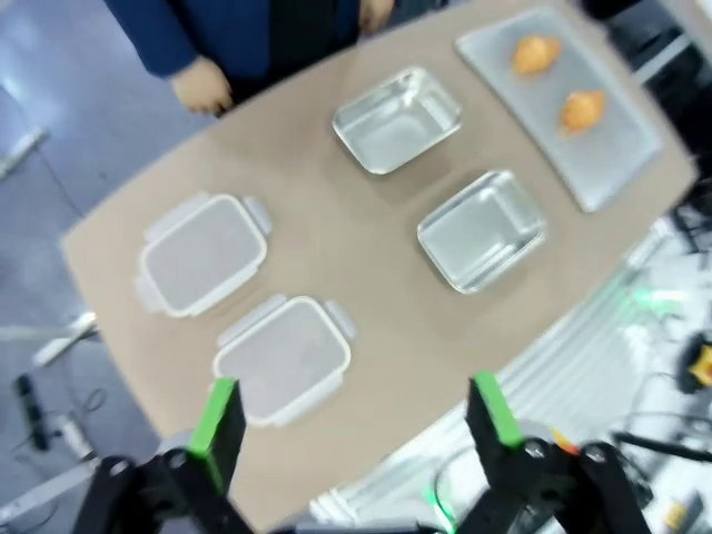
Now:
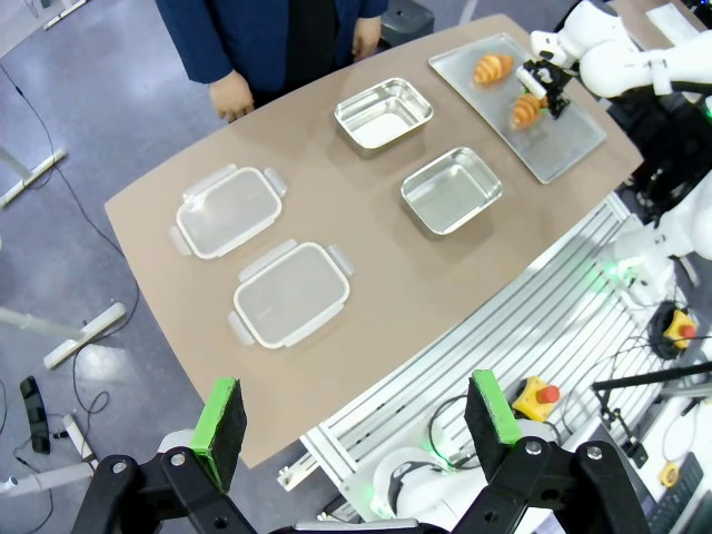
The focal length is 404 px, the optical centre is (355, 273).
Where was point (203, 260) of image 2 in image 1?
[175, 319]
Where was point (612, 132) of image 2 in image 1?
[668, 142]
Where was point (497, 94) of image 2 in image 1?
[540, 90]
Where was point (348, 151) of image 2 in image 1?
[353, 170]
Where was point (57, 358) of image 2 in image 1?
[49, 355]
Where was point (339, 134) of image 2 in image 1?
[341, 146]
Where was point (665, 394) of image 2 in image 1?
[683, 435]
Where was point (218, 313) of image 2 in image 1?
[197, 383]
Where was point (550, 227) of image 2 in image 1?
[591, 268]
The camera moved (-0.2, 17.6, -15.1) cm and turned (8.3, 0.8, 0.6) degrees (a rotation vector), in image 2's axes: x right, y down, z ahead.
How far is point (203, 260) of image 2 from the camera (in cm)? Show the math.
In image 1: (175, 319)
Lens distortion: too large to triangulate
Estimated depth ~ 70.5 cm
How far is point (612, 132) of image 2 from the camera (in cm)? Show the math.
In image 1: (668, 142)
Lens distortion: too large to triangulate
Estimated depth ~ 88.9 cm
